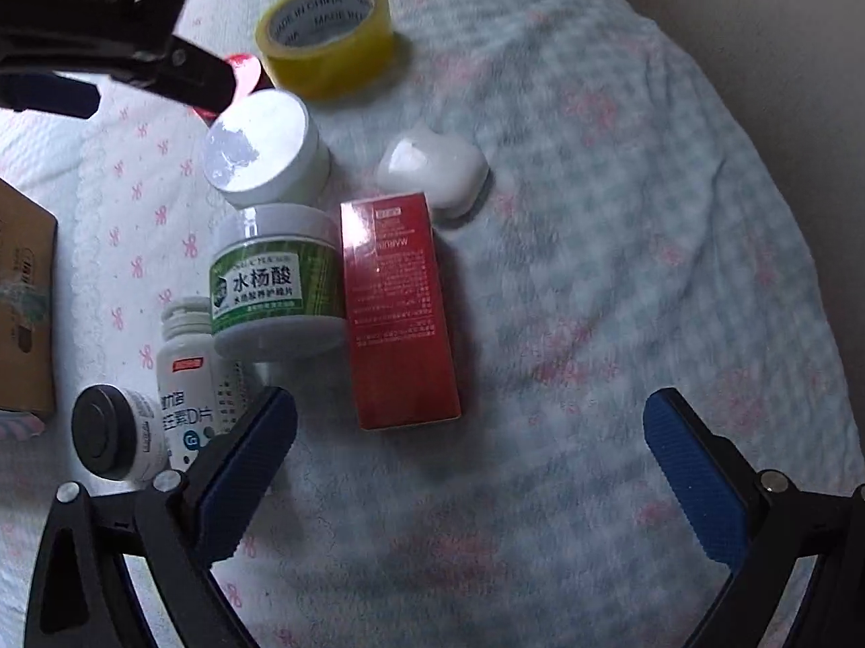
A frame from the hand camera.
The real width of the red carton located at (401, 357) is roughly 39 mm.
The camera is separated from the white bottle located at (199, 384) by 146 mm.
